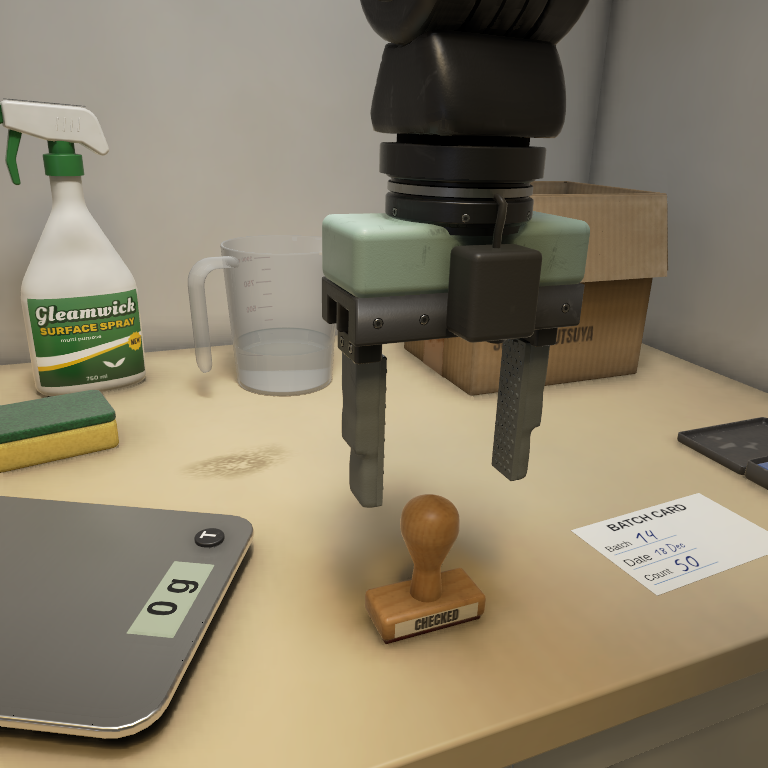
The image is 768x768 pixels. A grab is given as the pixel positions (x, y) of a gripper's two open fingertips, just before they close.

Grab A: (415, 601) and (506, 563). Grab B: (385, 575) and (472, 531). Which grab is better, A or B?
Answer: B

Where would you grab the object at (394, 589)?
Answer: [[386, 546], [468, 554]]

